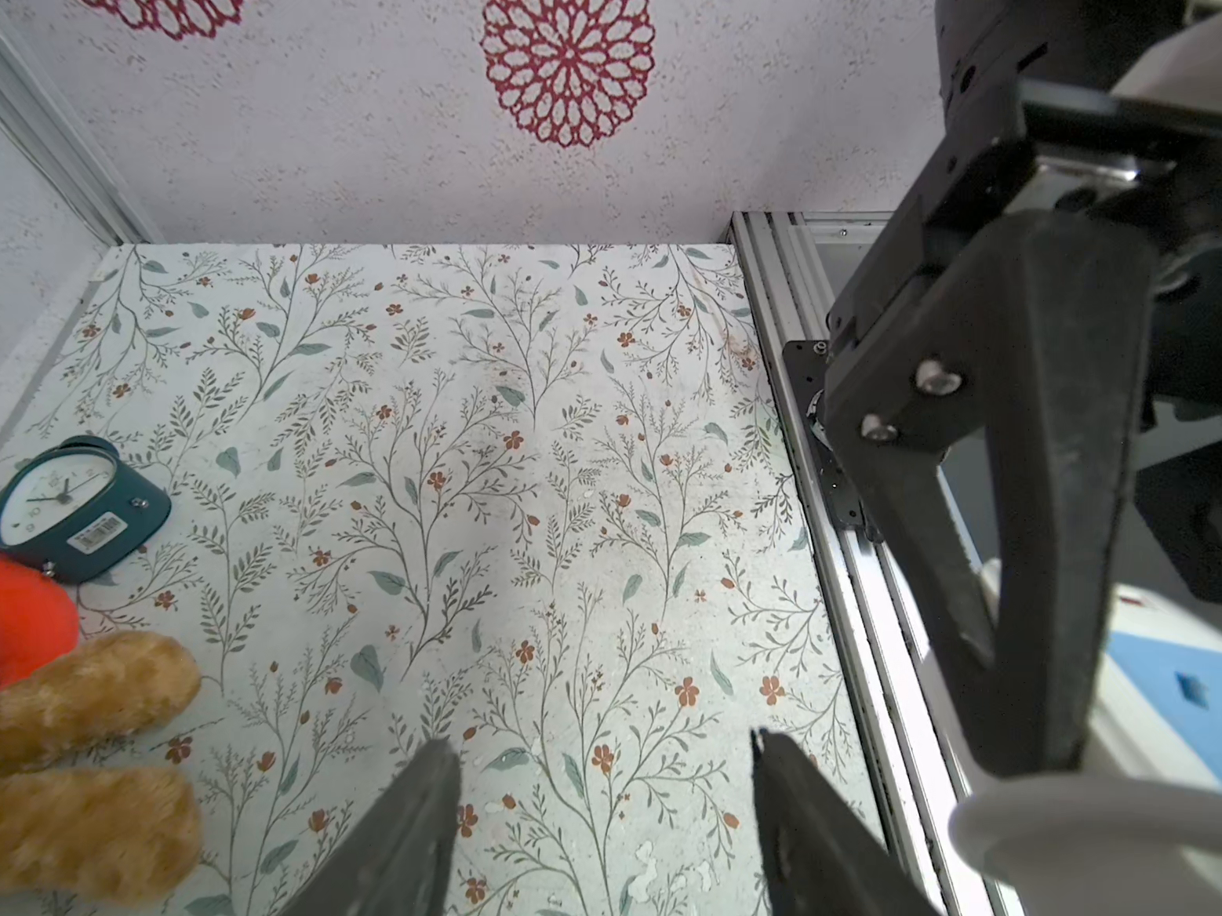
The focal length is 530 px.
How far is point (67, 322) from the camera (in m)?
0.53
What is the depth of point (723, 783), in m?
0.36
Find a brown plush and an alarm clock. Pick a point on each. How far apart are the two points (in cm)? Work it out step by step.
Brown plush: pixel (6, 828), depth ≈ 26.8 cm
Alarm clock: pixel (79, 507), depth ≈ 38.1 cm
Offset across the image ≈ 16.5 cm
Depth offset = 38.1 - 26.8 = 11.3 cm
Total distance = √(offset across the image² + depth offset²) = √(16.5² + 11.3²) = 20.0 cm
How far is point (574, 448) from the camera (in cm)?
48.2
